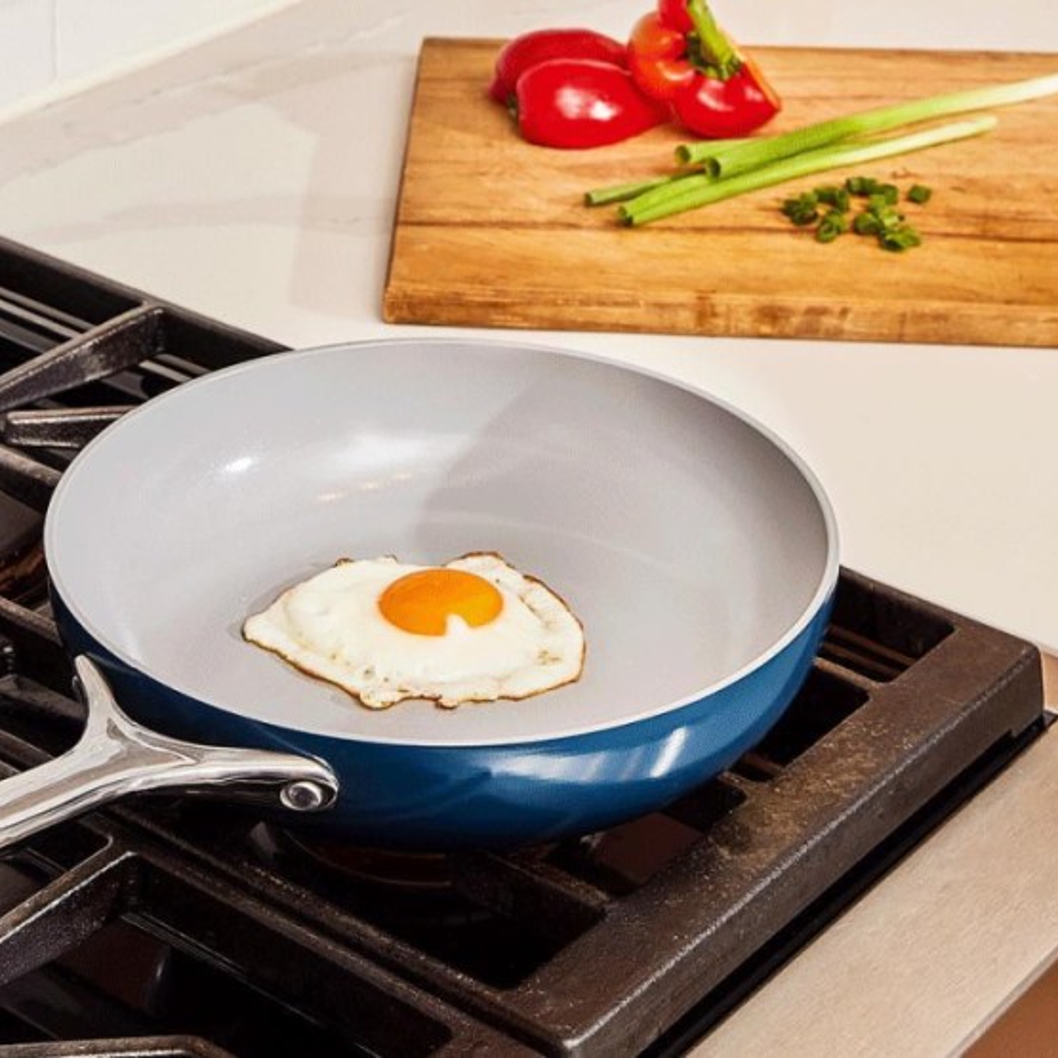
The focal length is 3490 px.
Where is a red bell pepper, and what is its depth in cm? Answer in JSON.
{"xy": [582, 103], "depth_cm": 163.8}
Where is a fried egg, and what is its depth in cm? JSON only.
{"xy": [424, 631], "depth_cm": 112.7}
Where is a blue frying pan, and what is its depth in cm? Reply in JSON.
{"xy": [370, 485], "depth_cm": 124.5}
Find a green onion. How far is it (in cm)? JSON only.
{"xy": [879, 121], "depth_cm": 163.5}
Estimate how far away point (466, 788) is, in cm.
102.0
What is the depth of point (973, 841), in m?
1.105
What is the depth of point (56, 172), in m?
1.601
